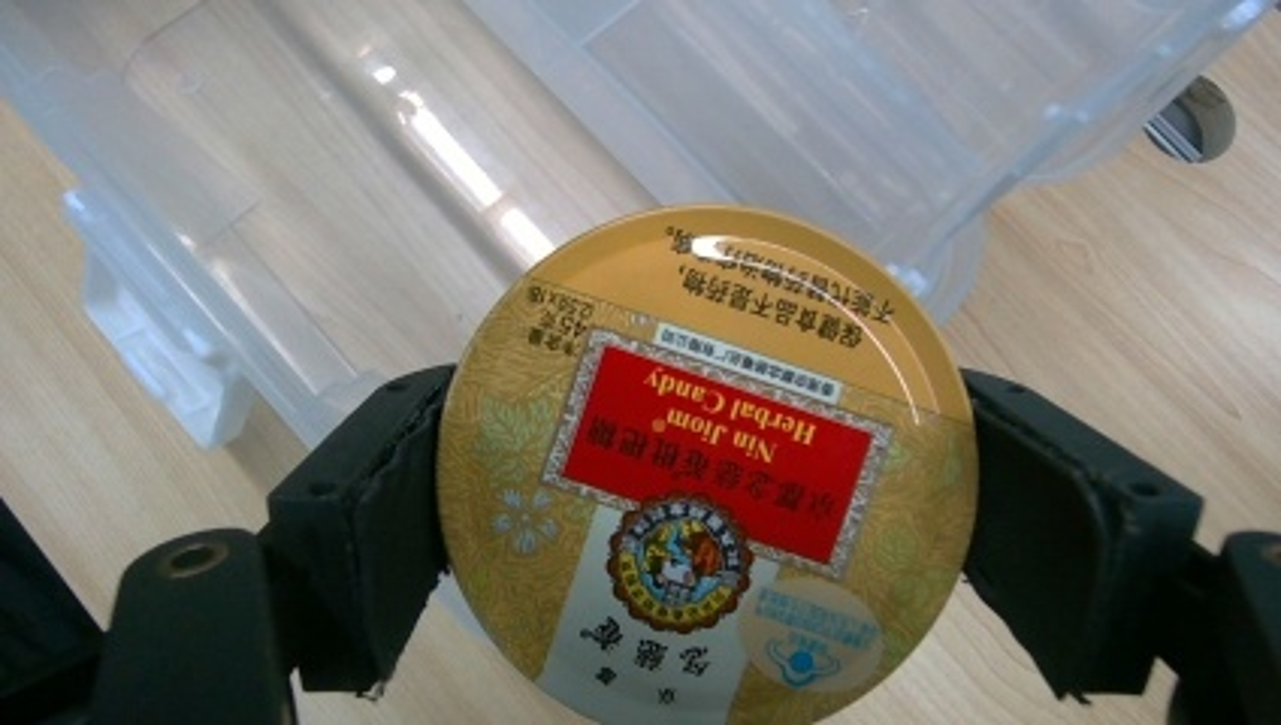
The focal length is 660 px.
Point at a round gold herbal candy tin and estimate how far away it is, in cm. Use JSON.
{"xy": [708, 484], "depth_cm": 7.9}
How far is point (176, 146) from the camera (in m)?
0.282
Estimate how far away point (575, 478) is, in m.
0.080
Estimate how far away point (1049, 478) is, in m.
0.072
